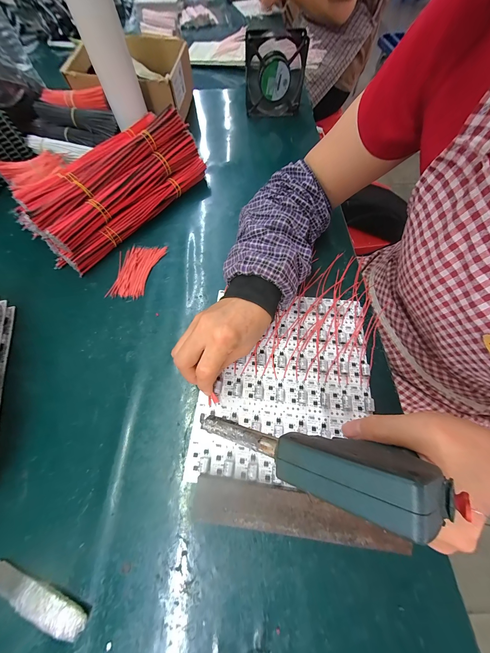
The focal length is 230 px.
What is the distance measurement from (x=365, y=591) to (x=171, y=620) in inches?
6.68

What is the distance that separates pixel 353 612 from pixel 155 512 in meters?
0.20

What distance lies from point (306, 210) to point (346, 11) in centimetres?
94.8

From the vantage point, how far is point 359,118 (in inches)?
9.47

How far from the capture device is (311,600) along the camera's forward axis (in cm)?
19.7

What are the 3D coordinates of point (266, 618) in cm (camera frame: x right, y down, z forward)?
(1.8, 24.9, 19.3)

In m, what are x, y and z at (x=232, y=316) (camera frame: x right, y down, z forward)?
(-0.012, -0.010, 0.224)

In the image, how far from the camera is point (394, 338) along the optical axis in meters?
0.35

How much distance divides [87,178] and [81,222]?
0.07 meters

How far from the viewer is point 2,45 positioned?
0.69 metres

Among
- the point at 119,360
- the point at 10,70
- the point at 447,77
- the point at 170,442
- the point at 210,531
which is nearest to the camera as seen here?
the point at 447,77

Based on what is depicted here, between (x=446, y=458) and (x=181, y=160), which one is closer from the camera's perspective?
(x=446, y=458)

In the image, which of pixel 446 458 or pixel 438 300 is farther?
pixel 438 300

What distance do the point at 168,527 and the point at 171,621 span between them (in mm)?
63

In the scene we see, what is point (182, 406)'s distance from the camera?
0.27 m

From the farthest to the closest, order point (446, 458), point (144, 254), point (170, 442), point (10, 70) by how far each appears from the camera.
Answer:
point (10, 70) → point (144, 254) → point (170, 442) → point (446, 458)

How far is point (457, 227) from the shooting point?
0.18 metres

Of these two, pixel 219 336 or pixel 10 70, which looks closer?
pixel 219 336

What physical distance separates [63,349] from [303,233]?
0.36m

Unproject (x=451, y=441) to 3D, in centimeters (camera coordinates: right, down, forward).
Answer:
(13.3, 7.4, 14.6)

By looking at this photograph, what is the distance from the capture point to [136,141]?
0.36 meters

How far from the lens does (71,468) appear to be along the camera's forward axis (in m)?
0.24

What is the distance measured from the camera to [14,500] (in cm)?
22.9
